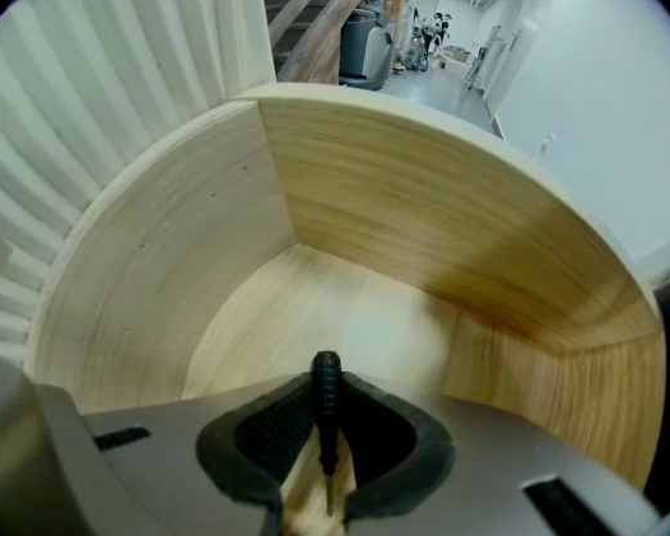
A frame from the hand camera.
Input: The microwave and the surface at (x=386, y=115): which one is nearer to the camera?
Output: No microwave in this image.
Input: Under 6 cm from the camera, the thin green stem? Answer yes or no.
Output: Not in this picture.
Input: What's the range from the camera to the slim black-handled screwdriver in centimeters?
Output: Approximately 9.4 cm.
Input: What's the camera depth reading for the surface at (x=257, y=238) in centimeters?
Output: Approximately 11.6 cm.
